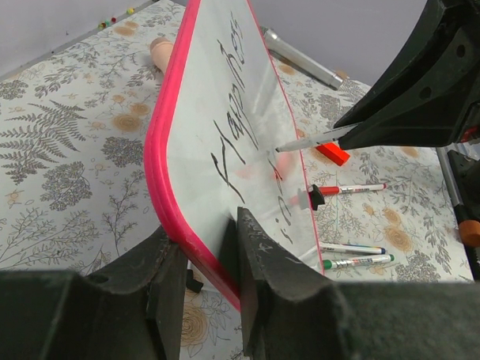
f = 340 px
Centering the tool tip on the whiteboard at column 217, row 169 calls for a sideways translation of 0.3 centimeters to the right.
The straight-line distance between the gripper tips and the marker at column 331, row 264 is 29.2 centimeters.
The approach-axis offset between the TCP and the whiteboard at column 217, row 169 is 1.6 centimeters.
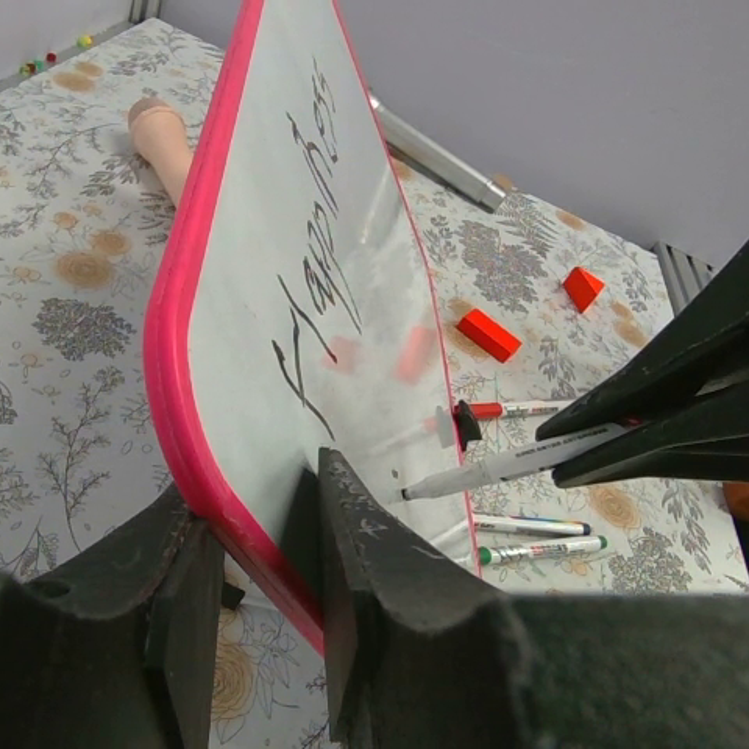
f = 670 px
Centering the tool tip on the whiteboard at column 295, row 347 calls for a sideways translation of 0.6 centimeters to the right.
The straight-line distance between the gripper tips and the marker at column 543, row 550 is 32.9 centimeters.
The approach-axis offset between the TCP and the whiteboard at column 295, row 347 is 3.0 centimeters.
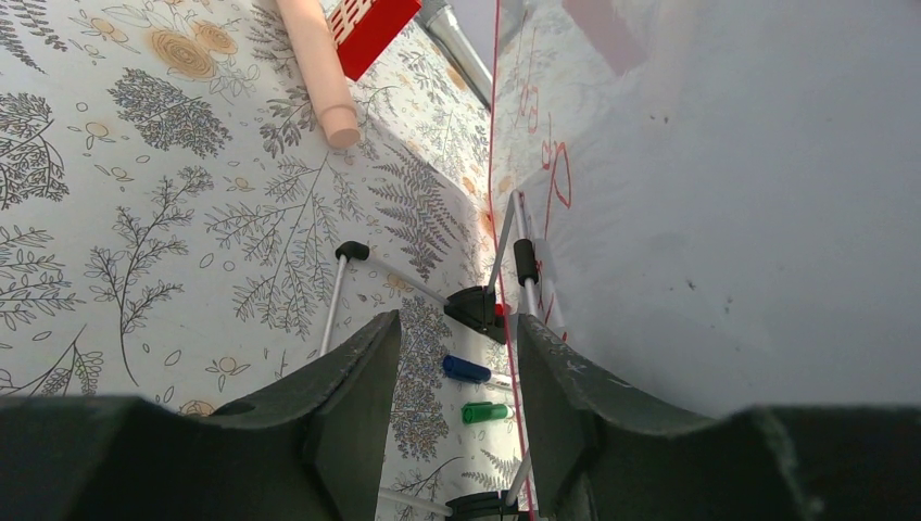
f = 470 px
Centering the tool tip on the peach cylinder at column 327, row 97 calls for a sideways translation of 10.2 centimeters to the left.
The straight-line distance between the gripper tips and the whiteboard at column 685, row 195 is 7.7 centimeters.
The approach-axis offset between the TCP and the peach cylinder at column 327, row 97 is 24.6 centimeters.
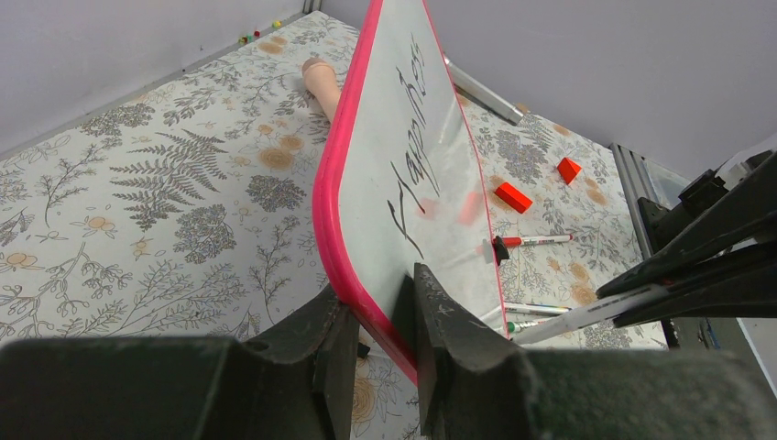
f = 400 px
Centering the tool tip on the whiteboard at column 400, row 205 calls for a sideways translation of 0.6 centimeters to the right.
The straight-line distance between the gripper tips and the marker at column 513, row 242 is 38.2 centimeters.
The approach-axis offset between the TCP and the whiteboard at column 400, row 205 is 2.8 centimeters.
